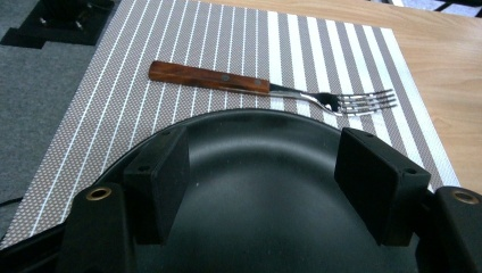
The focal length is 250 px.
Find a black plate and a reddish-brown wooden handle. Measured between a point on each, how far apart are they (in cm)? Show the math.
Black plate: at (268, 218), depth ≈ 15.1 cm
Reddish-brown wooden handle: at (166, 72), depth ≈ 19.8 cm
Gap in the image plane ≈ 12.8 cm
Depth gap = 19.8 - 15.1 = 4.7 cm
Total distance = √(gap in the image plane² + depth gap²) = √(12.8² + 4.7²) = 13.6 cm
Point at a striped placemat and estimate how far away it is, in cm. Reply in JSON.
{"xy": [314, 54], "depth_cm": 24.7}
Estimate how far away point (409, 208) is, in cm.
7.2
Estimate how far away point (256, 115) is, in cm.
16.7
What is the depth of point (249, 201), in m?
0.155
